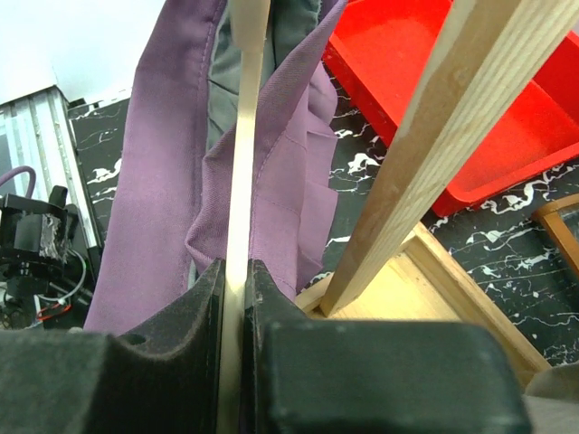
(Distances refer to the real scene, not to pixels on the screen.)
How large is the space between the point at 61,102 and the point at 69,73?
4.7cm

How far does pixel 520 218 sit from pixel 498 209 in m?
0.027

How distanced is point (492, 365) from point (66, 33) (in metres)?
0.656

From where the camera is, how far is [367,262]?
0.945 ft

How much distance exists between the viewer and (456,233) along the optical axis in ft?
1.655

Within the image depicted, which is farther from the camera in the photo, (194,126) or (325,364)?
(194,126)

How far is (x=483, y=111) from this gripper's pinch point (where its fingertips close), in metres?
0.108

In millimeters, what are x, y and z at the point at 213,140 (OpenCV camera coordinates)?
(-39, -39, 197)

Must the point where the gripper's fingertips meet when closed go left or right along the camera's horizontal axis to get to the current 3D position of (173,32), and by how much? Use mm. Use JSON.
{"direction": "left", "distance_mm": 40}

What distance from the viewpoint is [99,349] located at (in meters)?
0.031

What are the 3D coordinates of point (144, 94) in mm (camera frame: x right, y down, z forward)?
(-75, -63, 197)

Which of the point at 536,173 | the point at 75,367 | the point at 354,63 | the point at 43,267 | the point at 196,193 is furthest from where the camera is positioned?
the point at 354,63

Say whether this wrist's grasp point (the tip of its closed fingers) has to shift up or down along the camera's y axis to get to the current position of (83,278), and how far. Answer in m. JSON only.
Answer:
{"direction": "down", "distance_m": 0.053}

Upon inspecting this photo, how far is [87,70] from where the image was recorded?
0.591 metres

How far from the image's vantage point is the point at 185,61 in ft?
0.668

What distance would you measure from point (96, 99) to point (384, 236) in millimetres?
573

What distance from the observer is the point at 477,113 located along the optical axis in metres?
0.147

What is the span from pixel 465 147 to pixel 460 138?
0.019m

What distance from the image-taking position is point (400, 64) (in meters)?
0.619

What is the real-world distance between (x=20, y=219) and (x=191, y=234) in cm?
27.3

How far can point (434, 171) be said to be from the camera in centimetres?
18.0

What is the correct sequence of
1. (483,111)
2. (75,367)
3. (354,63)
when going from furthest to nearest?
(354,63)
(483,111)
(75,367)

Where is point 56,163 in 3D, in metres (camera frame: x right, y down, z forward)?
(-0.337, -0.078, 0.538)

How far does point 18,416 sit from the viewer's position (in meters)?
0.027

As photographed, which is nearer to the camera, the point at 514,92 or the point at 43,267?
the point at 514,92

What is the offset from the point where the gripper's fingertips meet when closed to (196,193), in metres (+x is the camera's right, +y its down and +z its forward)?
(-0.025, -0.030, 0.042)

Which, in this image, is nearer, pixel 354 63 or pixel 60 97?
pixel 354 63
